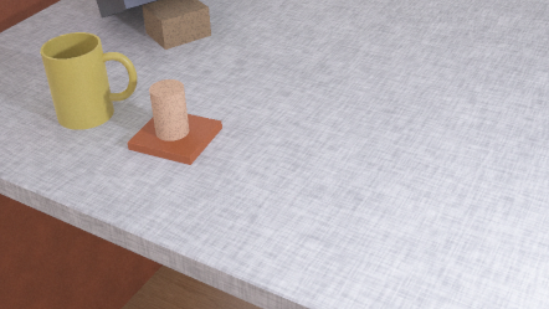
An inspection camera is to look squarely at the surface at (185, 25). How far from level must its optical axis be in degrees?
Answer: 0 degrees
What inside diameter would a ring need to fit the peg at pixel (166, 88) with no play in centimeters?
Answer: 3.9 cm
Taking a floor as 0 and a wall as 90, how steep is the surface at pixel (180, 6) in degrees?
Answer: 0 degrees
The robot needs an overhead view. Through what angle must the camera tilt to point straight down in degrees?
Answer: 54 degrees
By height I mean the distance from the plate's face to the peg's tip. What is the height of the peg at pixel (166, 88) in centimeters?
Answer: 5.8 cm
